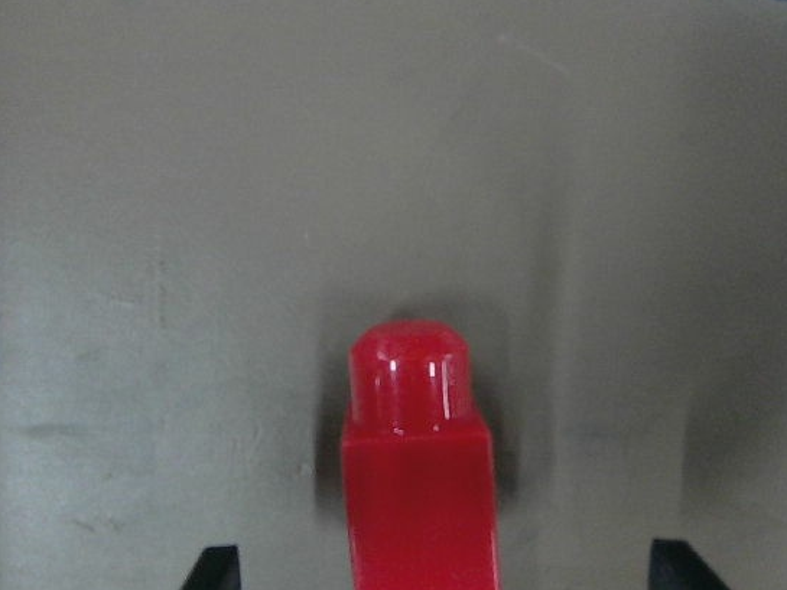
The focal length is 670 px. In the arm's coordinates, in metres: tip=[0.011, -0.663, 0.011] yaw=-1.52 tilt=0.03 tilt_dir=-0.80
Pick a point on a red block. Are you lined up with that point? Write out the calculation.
Red block: at (419, 466)
Where the gripper would land: (440, 557)
Gap right in the image ≈ -0.006 m
Gap up in the image ≈ 0.028 m
Image right, in the arm's axes = (cos(yaw), sin(yaw)) = (cos(-1.52), sin(-1.52)) = (0.051, -0.999)
Image up, in the arm's axes = (-sin(yaw), cos(yaw)) = (0.999, 0.051)
Move = gap right · image right + gap up · image up = -0.006 · (0.051, -0.999) + 0.028 · (0.999, 0.051) = (0.028, 0.007) m
New position = tip + move = (0.011, -0.663) + (0.028, 0.007) = (0.039, -0.656) m
Distance to move = √(0.028² + 0.007²) = 0.029 m
Lined up (within 0.02 m)? 0.029 ≥ 0.02, so no
